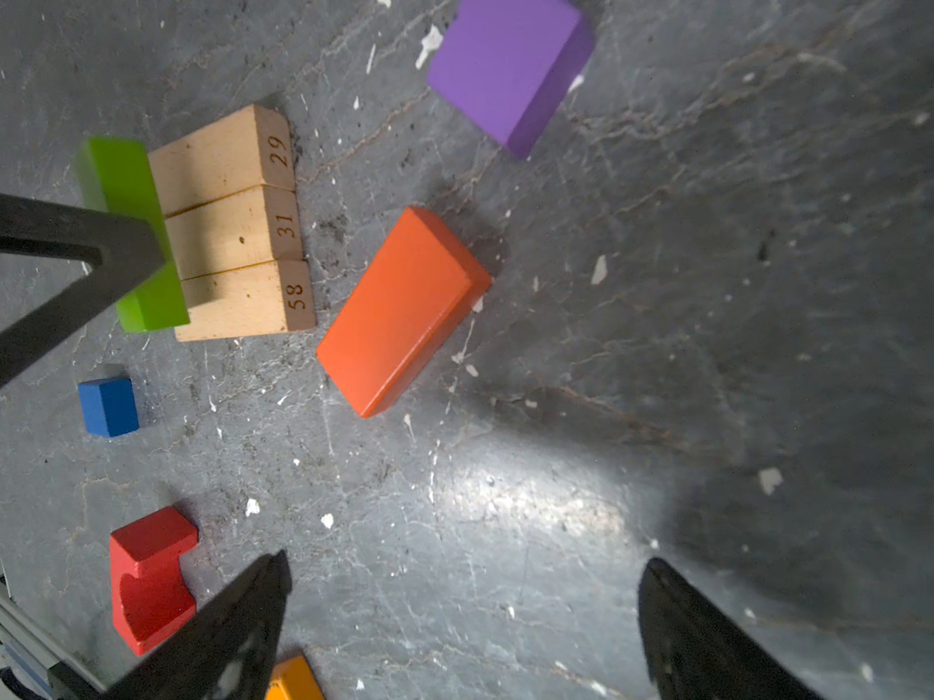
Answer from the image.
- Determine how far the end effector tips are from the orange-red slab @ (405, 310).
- The gap from the gripper tips to the orange-red slab @ (405, 310) is around 6.8 centimeters.
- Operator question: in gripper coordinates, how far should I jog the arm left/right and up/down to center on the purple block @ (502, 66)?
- In the gripper's frame, pointing the fingers straight at the purple block @ (502, 66) calls for a shift of 1.1 centimeters to the right and 10.2 centimeters up.
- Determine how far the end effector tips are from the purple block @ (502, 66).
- The gap from the gripper tips to the purple block @ (502, 66) is around 11.4 centimeters.
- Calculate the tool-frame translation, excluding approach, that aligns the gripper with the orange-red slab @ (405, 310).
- To center the orange-red slab @ (405, 310) on the tool axis, the gripper moves 1.6 centimeters to the left and 4.5 centimeters up.
